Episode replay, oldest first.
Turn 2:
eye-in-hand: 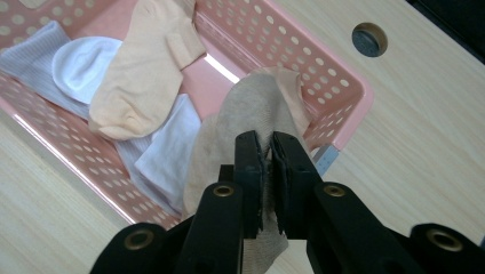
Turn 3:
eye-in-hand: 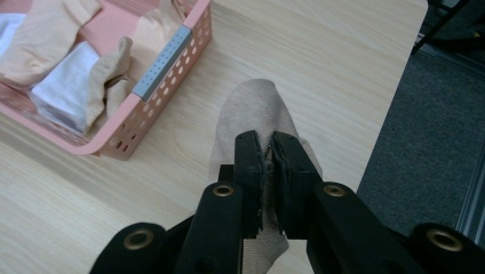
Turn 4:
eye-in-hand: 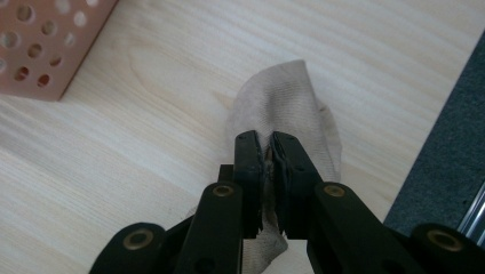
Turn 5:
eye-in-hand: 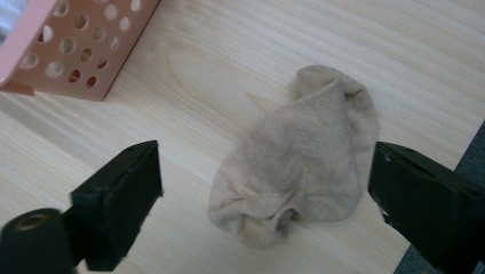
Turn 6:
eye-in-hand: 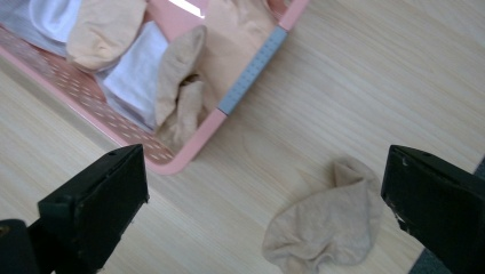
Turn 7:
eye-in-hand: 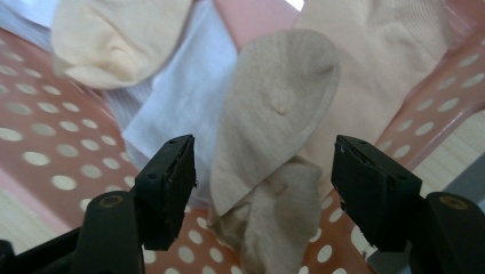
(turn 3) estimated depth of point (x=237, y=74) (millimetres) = 308
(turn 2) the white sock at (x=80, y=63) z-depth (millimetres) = 259
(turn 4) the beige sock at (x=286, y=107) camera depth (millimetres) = 137
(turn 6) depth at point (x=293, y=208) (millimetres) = 254
